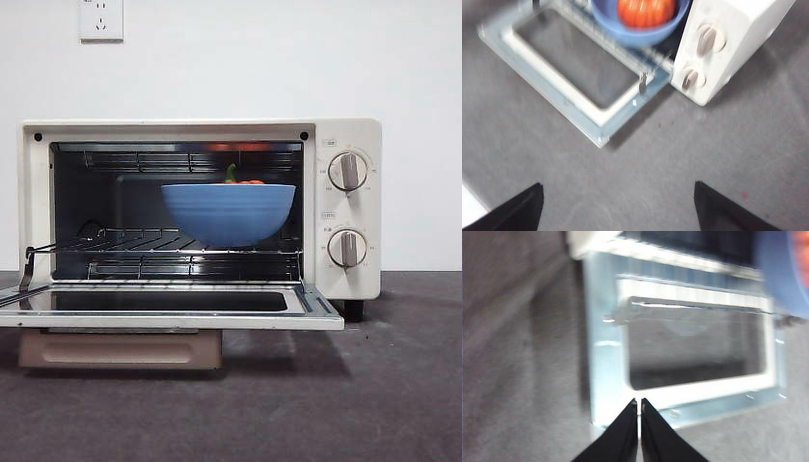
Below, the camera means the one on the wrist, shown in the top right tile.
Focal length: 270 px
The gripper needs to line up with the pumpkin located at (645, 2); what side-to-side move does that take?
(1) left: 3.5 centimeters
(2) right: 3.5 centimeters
2
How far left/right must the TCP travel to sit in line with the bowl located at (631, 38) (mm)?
right: 17 millimeters
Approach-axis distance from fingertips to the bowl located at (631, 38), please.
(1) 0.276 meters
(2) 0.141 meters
1
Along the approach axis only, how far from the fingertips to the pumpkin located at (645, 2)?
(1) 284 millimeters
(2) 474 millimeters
1
